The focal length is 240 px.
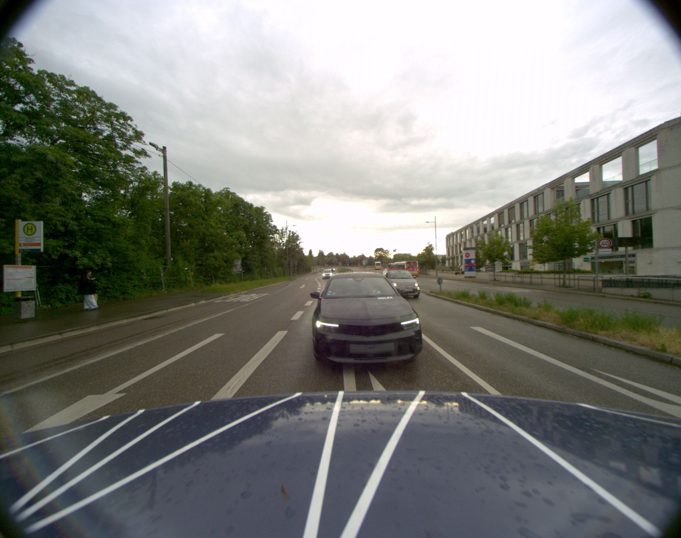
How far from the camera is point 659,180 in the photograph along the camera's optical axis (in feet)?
78.9

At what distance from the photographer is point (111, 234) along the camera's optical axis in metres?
12.6

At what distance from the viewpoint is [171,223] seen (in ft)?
76.3

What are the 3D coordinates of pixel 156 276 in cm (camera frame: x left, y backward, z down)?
(1344, -1730, 36)

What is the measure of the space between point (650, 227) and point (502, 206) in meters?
31.2

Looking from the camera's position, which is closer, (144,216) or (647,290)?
(647,290)

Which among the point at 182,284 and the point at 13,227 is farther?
the point at 182,284

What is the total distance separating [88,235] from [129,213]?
6.53 meters

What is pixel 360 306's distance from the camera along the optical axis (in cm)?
437

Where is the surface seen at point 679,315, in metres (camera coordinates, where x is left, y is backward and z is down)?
(-12.66, -8.97, 1.63)

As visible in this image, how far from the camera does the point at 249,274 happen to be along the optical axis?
34.2 m

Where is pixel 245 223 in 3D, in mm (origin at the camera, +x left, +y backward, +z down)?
(13208, -32891, -6617)

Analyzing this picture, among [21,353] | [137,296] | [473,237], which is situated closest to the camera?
[21,353]

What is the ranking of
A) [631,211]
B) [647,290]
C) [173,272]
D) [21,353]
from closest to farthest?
[21,353] → [647,290] → [173,272] → [631,211]

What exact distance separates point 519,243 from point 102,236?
60.0 meters

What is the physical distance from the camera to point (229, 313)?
34.1 ft

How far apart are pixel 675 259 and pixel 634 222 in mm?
5776

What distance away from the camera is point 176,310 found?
1120 centimetres

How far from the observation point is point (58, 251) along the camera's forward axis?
10.8 meters

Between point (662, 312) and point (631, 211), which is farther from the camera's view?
point (631, 211)

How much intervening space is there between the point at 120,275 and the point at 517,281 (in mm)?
33068

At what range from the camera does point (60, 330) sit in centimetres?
726

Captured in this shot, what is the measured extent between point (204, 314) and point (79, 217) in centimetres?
855
